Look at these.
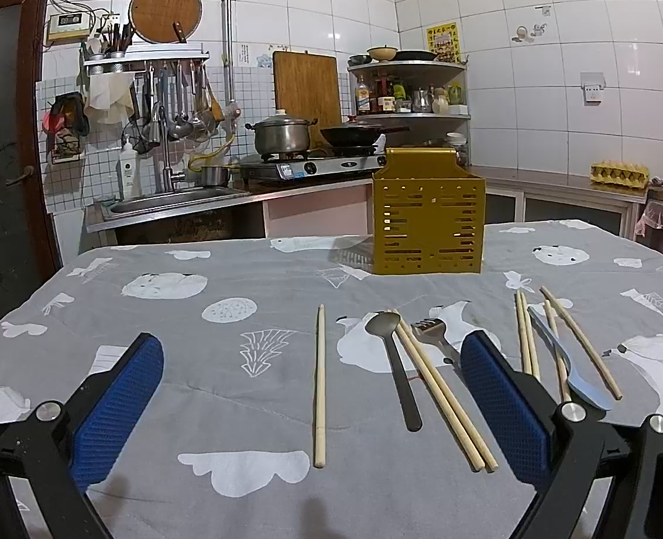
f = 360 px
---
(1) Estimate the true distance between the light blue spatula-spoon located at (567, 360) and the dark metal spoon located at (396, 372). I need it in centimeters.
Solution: 15.2 cm
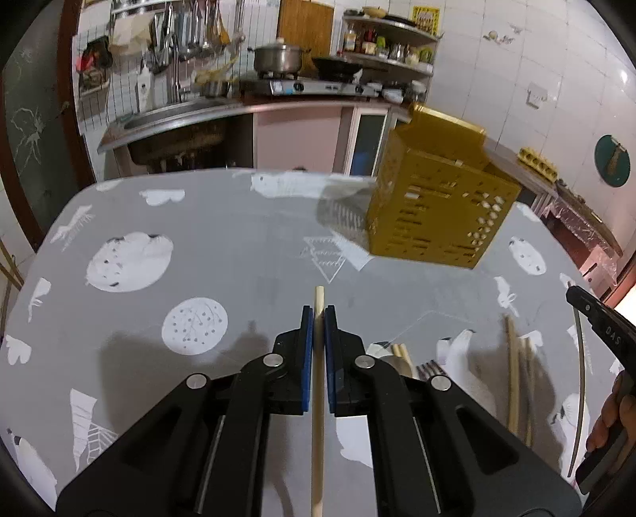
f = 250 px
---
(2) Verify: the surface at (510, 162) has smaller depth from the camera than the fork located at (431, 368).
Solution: No
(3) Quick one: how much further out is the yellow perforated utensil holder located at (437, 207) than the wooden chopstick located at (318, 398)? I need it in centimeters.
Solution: 12.6 cm
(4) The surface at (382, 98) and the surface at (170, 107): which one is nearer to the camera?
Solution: The surface at (170, 107)
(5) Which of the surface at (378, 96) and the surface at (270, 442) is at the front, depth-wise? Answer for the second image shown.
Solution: The surface at (270, 442)
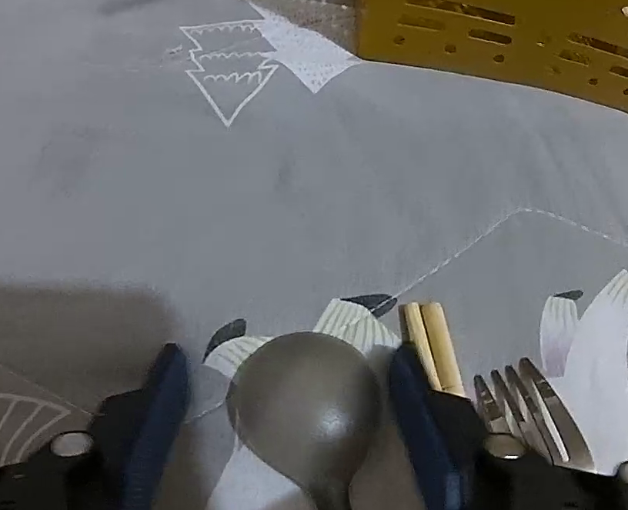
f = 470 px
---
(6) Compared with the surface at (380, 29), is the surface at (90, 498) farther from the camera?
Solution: No
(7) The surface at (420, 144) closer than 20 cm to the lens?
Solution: Yes
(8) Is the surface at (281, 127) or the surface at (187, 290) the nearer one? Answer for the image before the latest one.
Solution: The surface at (187, 290)
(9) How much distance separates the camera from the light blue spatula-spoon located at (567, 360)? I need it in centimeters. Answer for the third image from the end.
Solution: 25.5 cm
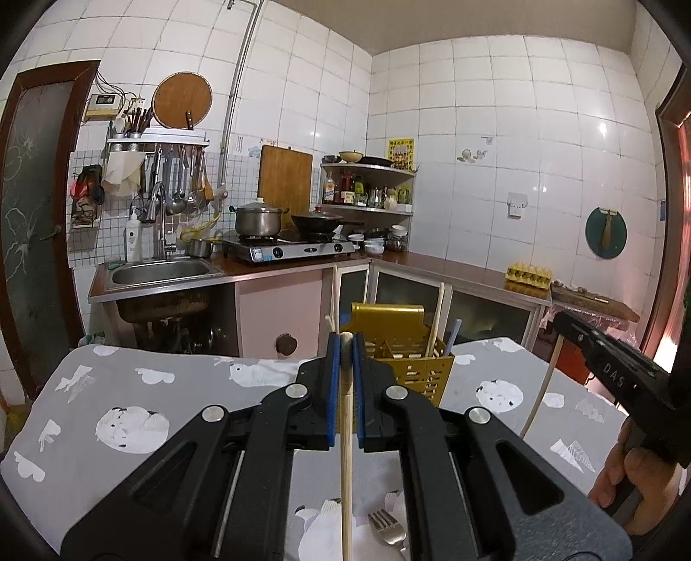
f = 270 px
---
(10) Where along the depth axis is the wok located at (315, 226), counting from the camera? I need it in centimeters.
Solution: 154.5 cm
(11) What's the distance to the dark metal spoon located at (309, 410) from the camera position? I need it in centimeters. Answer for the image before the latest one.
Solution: 10.8 cm
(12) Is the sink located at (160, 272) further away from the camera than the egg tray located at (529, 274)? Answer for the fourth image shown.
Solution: No
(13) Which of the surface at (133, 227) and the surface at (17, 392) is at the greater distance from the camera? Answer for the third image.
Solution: The surface at (133, 227)
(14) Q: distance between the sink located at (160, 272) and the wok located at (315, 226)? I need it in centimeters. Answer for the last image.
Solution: 90.1 cm
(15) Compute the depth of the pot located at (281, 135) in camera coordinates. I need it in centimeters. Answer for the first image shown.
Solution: 143.5 cm
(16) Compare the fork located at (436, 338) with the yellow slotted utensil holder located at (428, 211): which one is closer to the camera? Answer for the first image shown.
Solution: The fork
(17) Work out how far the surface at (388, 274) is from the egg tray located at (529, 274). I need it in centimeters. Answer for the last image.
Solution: 87.5 cm
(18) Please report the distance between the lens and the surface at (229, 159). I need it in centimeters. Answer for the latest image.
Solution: 140.1 cm
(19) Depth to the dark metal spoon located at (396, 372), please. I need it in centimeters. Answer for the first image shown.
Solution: 28.0 cm
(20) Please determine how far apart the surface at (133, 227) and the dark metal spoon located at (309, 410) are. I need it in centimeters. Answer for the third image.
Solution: 7.6 cm
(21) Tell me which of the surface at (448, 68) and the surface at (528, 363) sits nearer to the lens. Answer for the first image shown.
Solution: The surface at (528, 363)
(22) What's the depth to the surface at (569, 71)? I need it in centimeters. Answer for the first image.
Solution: 141.6 cm
